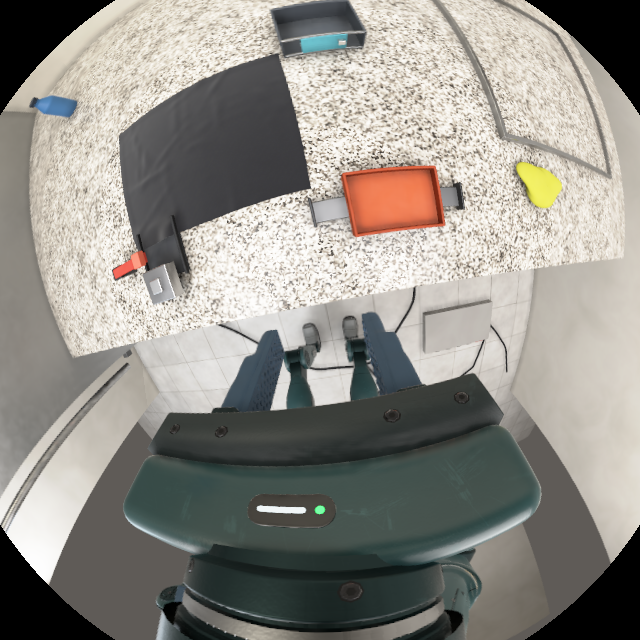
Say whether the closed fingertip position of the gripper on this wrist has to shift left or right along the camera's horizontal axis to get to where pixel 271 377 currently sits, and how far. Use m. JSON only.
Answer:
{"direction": "left", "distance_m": 0.027}

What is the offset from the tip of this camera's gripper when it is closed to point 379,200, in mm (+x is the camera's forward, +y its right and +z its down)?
(158, 90, -193)

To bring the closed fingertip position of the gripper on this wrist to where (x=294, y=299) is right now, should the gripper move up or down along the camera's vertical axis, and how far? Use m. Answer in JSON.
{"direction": "up", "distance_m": 0.047}

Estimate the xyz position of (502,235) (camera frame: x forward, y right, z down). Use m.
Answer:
(0.340, 0.372, -0.172)

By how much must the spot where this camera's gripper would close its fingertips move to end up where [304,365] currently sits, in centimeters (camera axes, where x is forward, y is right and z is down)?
(82.1, -6.8, 18.7)

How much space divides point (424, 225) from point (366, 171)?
12.0cm

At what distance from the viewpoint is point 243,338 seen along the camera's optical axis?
1.522 m

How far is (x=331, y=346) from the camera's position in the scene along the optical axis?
1.525m

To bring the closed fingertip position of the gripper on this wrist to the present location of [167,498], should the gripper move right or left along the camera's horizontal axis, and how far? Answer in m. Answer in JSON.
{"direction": "left", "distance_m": 0.041}

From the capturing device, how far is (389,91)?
0.803ft

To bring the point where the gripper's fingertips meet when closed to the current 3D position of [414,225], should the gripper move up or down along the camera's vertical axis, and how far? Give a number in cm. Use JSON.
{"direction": "up", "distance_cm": 15.8}

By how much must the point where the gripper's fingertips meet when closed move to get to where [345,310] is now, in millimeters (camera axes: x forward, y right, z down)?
(1264, 158, -69)

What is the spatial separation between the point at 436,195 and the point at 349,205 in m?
0.145

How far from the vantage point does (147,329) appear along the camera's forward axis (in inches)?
17.80

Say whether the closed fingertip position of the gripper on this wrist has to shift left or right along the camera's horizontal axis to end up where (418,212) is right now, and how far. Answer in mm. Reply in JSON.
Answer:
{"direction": "right", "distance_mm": 156}

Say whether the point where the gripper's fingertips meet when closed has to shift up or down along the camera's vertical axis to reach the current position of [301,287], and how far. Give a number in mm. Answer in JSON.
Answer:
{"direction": "up", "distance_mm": 67}

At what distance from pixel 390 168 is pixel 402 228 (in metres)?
0.094

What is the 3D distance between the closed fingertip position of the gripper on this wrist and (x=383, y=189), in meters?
0.275

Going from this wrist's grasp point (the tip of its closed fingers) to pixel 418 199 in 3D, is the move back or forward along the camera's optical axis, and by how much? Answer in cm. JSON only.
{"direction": "forward", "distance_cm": 15.3}

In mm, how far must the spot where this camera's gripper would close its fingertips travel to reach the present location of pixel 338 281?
259
